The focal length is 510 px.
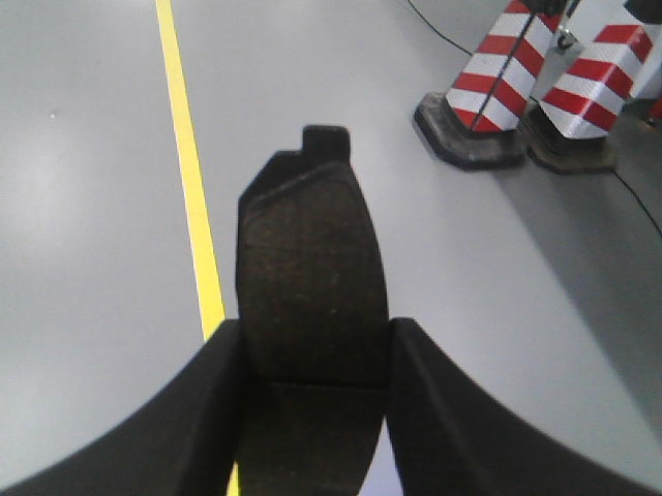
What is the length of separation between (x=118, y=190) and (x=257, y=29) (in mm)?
1039

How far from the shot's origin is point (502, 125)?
70.40 inches

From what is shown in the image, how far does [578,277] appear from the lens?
5.172ft

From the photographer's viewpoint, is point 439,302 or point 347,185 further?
point 439,302

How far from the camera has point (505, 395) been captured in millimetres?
1256

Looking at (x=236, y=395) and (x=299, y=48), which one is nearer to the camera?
(x=236, y=395)

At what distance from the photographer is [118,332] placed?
115.4cm

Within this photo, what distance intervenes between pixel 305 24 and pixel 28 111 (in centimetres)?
118.0

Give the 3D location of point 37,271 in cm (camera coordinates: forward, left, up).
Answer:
(121.2, 65.4, -10.4)

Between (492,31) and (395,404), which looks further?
(492,31)

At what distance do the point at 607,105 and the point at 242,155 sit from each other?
1.300 m

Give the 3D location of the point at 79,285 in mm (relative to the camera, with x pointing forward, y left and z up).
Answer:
(1208, 556, -138)

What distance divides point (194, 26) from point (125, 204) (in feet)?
3.169

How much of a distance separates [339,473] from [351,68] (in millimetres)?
2066

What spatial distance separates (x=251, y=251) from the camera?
11.7 centimetres

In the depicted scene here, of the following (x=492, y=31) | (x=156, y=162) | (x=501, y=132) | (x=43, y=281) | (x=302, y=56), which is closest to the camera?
(x=43, y=281)

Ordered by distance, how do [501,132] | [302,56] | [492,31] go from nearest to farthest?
[492,31] → [501,132] → [302,56]

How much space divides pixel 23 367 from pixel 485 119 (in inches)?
59.62

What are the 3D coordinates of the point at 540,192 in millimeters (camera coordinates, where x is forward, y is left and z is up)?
(1804, -789, 120)

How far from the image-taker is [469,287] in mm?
1456

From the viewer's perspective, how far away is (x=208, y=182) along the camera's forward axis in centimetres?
150.5

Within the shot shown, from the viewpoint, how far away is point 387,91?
201.1 centimetres

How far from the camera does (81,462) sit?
2.94 inches
